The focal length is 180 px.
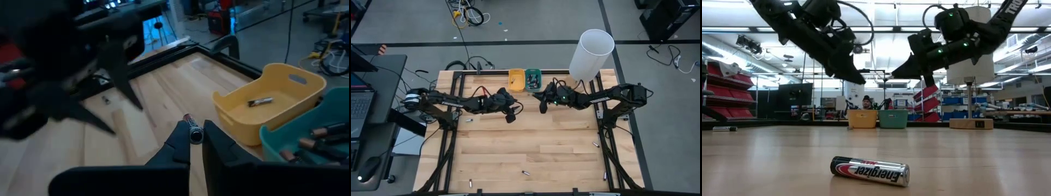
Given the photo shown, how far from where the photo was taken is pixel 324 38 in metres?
2.135

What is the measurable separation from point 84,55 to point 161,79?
0.315 m

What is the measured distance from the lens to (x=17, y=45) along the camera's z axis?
0.498 ft

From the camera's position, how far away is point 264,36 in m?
2.655

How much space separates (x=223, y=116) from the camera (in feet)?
0.871

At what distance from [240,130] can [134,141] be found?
0.639 feet

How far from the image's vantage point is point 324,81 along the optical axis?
0.249 m

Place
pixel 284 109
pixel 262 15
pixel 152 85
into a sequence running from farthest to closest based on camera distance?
1. pixel 262 15
2. pixel 152 85
3. pixel 284 109

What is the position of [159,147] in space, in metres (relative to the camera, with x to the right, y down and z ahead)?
(-0.028, 0.083, 0.308)

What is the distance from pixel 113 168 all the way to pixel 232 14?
11.391ft

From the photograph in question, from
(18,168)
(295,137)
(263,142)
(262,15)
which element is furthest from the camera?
(262,15)

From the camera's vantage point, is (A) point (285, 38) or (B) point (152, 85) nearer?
(B) point (152, 85)

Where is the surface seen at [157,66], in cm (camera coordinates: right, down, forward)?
(-5.9, -10.5, 57.3)

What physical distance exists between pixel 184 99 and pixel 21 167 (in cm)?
35.7

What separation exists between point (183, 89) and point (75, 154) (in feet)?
0.881

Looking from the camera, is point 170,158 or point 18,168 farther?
point 18,168

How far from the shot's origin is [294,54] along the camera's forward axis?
2055 mm

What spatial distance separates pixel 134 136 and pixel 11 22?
0.251 meters

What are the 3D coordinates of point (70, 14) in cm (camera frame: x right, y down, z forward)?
(-9.9, -7.9, 16.5)

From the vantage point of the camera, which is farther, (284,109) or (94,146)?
(94,146)

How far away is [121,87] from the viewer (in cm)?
18.8

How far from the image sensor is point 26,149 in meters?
0.397

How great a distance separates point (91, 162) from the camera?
0.317 metres
